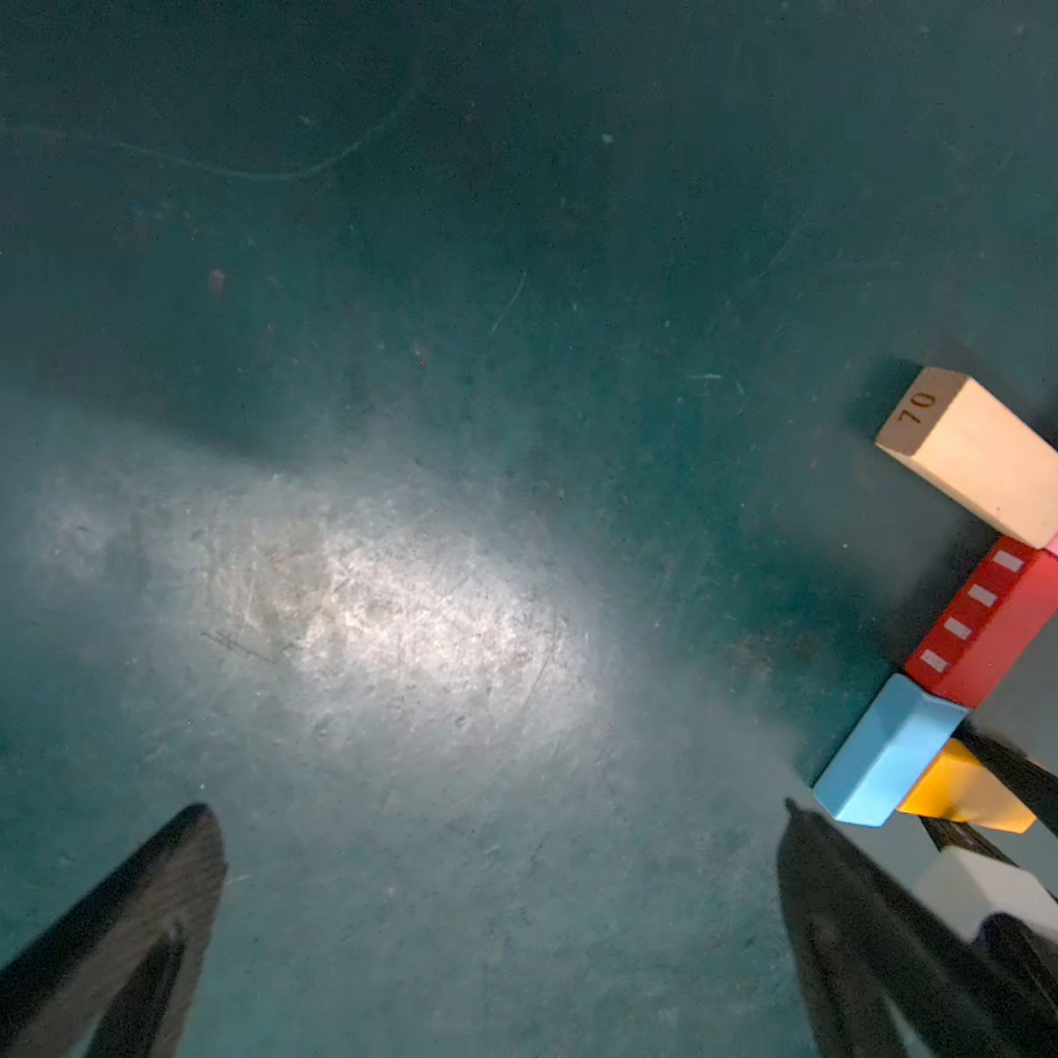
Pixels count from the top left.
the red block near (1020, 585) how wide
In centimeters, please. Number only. 2.8
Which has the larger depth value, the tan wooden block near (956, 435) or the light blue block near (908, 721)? light blue block
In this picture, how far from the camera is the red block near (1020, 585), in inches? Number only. 7.7
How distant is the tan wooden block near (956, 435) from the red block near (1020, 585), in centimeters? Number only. 7.0
